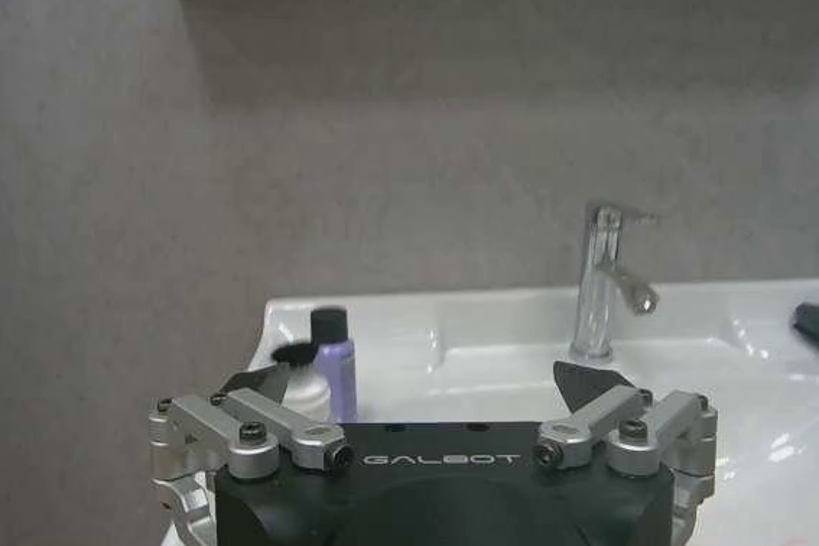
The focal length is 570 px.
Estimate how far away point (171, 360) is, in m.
0.725
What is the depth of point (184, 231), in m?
0.686
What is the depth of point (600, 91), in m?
0.658
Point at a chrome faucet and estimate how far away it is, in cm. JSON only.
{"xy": [604, 275], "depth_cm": 62.0}
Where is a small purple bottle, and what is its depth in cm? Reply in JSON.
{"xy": [335, 361], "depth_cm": 49.2}
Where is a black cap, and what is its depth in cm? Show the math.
Location: (328, 321)
Edge pixels: (311, 327), (347, 323)
Apparent size = √((347 − 311)² + (327 − 323)²) = 36 px
True size ≈ 3.1 cm
Distance from the camera = focal length × true size / apparent size = 570 × 3.1 / 36 = 49.1 cm
